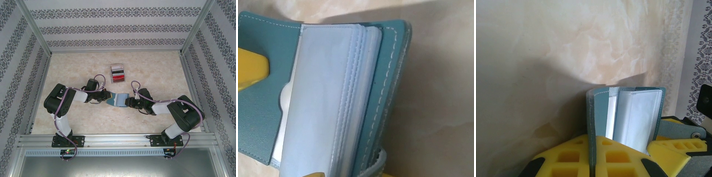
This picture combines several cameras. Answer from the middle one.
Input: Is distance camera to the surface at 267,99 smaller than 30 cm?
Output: Yes.
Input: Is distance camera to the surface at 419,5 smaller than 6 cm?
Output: No.
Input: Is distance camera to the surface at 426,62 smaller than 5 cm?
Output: No.
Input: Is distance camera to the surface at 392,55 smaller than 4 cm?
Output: No.
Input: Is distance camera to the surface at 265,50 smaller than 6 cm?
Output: No.
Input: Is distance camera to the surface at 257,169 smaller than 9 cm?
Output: No.
